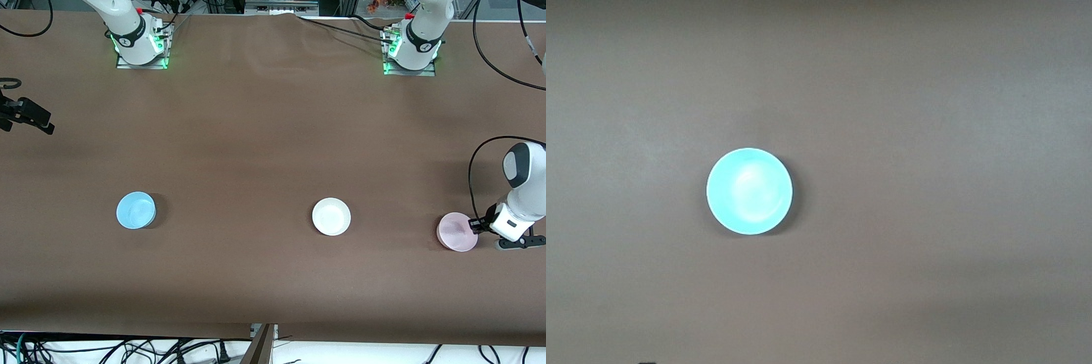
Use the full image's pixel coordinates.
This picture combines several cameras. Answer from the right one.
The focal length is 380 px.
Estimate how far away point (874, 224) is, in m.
0.568
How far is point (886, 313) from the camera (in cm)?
58.4
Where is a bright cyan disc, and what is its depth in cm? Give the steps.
Position in the image: (749, 190)
Endpoints: (706, 191), (793, 191)
Size in pixels = 793 - 706 = 87 px
Physical size ≈ 12.2 cm
Distance from the camera = focal length · physical size / size in pixels = 380 · 12.2 / 87 = 53.3 cm
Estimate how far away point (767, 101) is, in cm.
55.4
